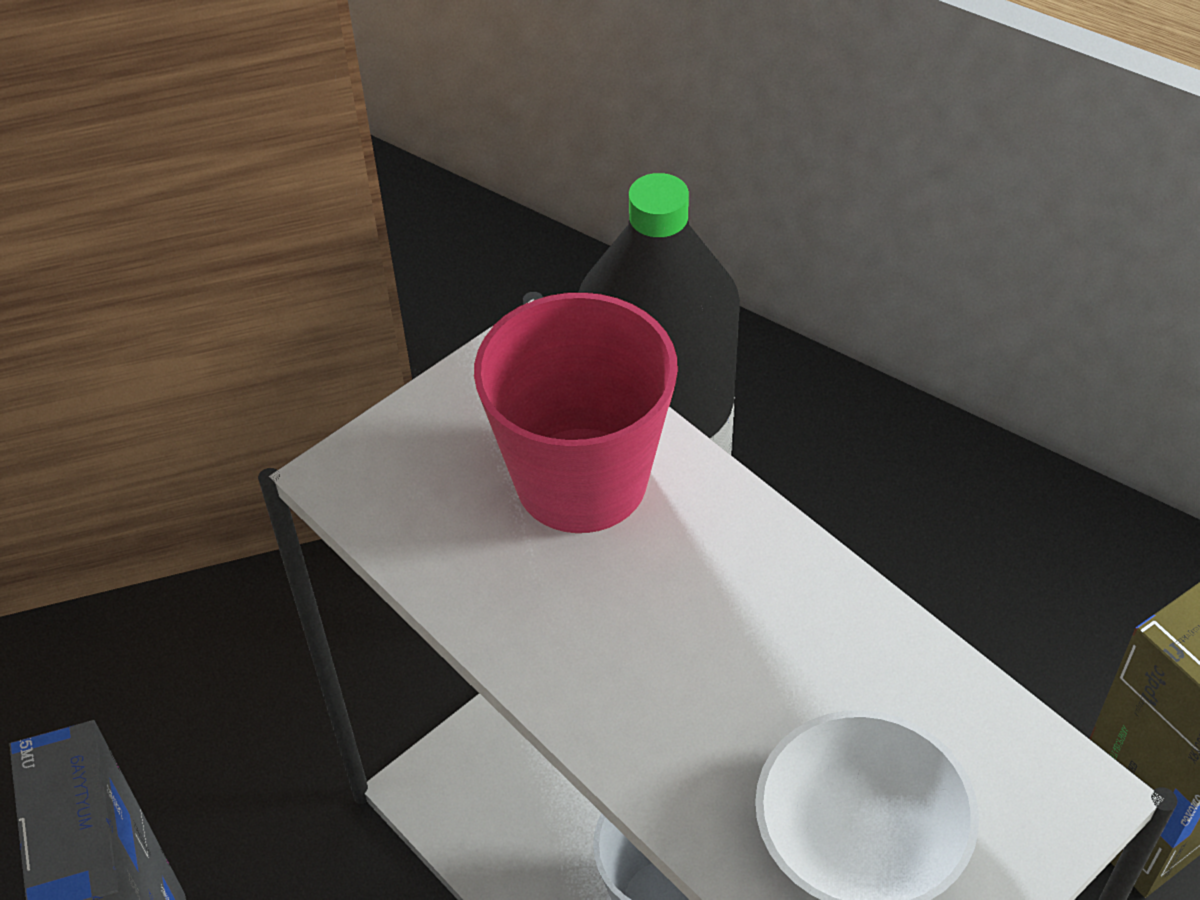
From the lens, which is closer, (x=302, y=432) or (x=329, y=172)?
(x=329, y=172)

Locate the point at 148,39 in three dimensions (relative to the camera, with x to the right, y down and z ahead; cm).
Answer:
(-21.0, -19.1, 78.1)

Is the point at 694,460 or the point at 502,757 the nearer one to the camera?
the point at 694,460

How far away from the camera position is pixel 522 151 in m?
1.261

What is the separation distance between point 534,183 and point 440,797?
0.510 m

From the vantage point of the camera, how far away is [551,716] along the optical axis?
66.6 centimetres

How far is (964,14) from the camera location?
94.2 centimetres

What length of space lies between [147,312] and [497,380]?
0.292m

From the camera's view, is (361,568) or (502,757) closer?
(361,568)

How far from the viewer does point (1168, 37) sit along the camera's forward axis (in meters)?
2.478

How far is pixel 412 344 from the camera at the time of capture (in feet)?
3.958

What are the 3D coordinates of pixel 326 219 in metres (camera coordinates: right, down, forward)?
(-0.146, -0.123, 0.894)

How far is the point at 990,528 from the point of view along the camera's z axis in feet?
3.587

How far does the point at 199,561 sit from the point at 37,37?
41.2cm

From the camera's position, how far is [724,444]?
3.176 feet

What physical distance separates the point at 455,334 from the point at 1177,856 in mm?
598

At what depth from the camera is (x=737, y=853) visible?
24.72 inches

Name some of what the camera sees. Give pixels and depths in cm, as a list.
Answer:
- cup (577, 395): 73.9 cm
